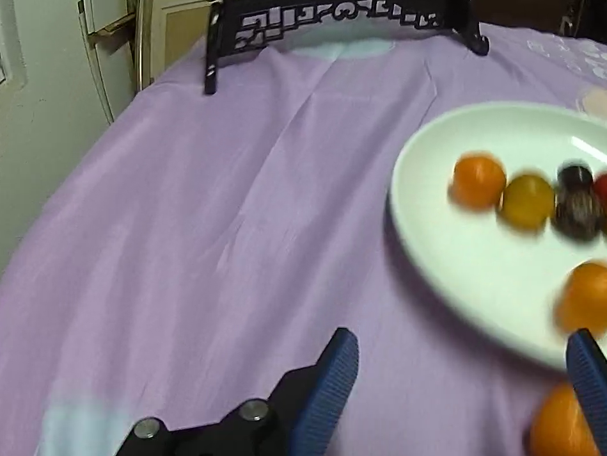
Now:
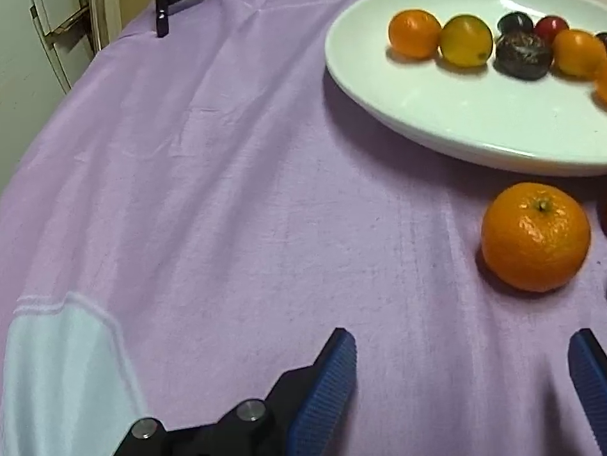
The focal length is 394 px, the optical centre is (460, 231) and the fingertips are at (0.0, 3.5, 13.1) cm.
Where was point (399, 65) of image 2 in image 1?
[460, 214]
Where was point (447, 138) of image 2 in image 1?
[503, 326]
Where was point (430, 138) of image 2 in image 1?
[487, 324]
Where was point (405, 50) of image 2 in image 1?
[467, 198]
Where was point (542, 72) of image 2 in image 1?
[595, 233]
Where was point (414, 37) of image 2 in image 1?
[479, 190]
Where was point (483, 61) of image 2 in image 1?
[542, 221]
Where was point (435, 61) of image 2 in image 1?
[495, 212]
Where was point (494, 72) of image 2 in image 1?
[550, 231]
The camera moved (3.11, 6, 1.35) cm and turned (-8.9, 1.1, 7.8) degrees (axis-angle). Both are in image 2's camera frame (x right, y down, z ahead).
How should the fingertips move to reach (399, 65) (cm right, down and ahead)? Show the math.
Match in image 1: (460, 214)
Lens distortion: too large to triangulate
Estimated depth ≈ 24.6 cm
Right of the camera ≈ -4.1 cm
Down from the camera ≈ -11.1 cm
Offset = (right, down, depth) - fingertips = (-4.1, -11.1, 24.6) - (0.0, 3.5, 13.1) = (-4.1, -14.6, 11.5) cm
Between the fingers? no
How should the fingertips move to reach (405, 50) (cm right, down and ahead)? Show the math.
Match in image 1: (467, 198)
Lens distortion: too large to triangulate
Estimated depth ≈ 24.0 cm
Right of the camera ≈ -3.7 cm
Down from the camera ≈ -12.0 cm
Offset = (right, down, depth) - fingertips = (-3.7, -12.0, 24.0) - (0.0, 3.5, 13.1) = (-3.7, -15.5, 10.9) cm
Between the fingers? no
